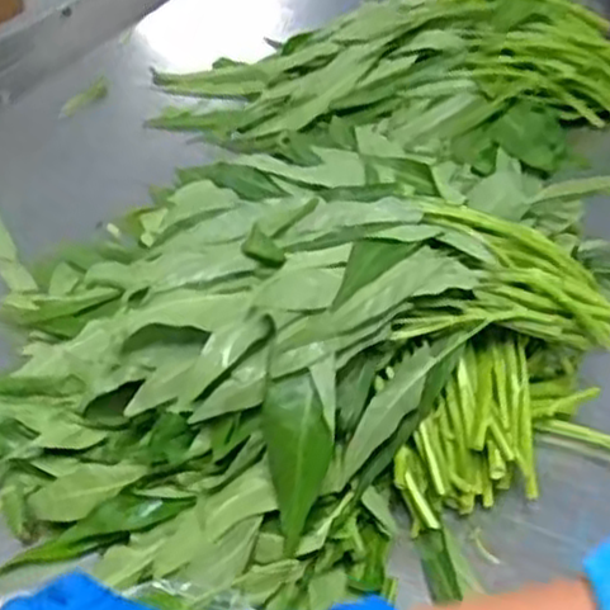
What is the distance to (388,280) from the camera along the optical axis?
21.84 inches

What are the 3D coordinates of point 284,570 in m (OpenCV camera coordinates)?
(-0.012, 0.160, 0.566)

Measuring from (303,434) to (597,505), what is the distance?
22.5 centimetres

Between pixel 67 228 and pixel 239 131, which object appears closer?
pixel 67 228

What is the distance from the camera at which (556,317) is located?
62.7 cm

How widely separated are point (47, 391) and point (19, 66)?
415mm

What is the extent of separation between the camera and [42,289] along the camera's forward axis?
2.494ft

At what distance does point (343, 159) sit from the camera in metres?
0.683

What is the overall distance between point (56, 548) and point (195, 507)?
90 millimetres

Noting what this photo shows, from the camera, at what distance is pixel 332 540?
22.75 inches

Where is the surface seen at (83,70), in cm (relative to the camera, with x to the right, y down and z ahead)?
(-21.6, -22.8, 94.2)

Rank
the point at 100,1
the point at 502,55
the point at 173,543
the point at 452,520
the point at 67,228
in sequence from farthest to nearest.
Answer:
the point at 100,1, the point at 502,55, the point at 67,228, the point at 452,520, the point at 173,543

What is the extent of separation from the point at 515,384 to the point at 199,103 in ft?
1.466

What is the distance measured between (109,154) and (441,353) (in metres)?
0.451

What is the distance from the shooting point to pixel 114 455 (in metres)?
0.606

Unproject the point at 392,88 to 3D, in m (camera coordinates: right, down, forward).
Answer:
(0.079, -0.195, 0.869)

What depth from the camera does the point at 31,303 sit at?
2.397ft

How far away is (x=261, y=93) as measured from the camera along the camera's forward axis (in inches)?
36.73

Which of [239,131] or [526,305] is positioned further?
[239,131]

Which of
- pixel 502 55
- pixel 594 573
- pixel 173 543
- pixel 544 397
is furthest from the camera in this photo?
pixel 502 55

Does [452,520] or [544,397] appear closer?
[452,520]

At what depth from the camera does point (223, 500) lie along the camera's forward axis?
57.0cm

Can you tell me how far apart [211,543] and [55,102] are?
542 mm
